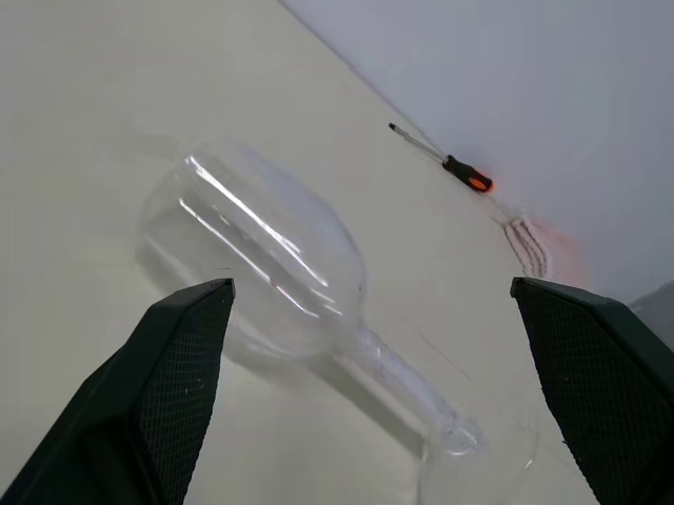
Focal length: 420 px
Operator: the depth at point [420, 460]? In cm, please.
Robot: 20.8 cm
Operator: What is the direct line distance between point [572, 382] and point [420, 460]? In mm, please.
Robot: 153 mm
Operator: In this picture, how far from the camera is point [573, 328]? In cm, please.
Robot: 7.7 cm
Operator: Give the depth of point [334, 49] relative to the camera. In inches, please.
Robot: 21.8 in
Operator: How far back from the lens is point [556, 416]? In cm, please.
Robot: 8.3 cm
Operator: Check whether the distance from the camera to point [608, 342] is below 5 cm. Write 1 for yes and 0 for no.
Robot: 0
